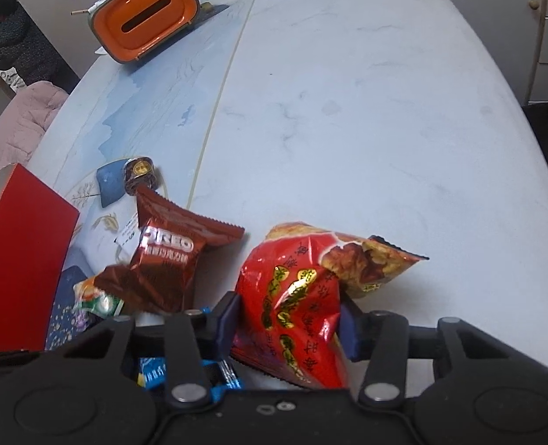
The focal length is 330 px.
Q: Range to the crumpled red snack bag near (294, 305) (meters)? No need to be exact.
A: 0.12 m
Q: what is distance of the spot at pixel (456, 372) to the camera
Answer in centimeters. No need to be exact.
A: 6 cm
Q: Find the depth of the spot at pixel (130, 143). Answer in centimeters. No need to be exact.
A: 38 cm
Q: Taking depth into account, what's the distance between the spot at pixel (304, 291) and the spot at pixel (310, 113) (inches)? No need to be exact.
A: 9 in
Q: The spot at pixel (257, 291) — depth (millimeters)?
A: 130 mm
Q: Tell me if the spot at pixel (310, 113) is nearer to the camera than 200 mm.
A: No
